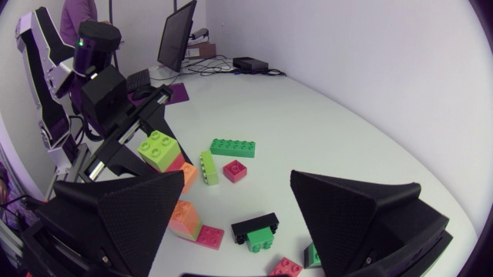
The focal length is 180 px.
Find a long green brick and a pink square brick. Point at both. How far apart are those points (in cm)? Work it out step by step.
Long green brick: pixel (226, 147), depth ≈ 36.9 cm
Pink square brick: pixel (233, 169), depth ≈ 32.0 cm
Offset across the image ≈ 4.0 cm
Depth offset = 36.9 - 32.0 = 4.9 cm
Distance = √(offset across the image² + depth offset²) = √(4.0² + 4.9²) = 6.3 cm
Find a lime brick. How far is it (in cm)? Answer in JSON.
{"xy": [158, 149], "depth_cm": 15.1}
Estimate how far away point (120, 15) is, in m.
1.620
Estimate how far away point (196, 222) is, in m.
0.207
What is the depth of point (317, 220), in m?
0.075
